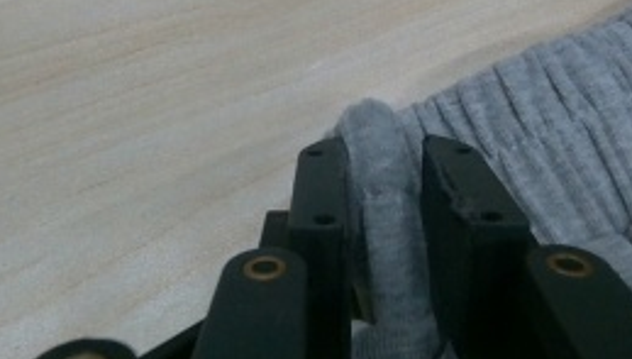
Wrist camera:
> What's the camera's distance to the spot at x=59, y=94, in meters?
0.121 meters
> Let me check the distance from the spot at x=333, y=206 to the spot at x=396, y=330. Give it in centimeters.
2.5 centimeters
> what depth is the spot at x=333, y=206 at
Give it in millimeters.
78 millimeters
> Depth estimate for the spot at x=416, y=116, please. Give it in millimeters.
109 millimeters
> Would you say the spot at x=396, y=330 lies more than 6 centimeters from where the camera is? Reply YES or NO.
YES
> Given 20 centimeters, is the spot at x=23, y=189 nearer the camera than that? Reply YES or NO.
YES
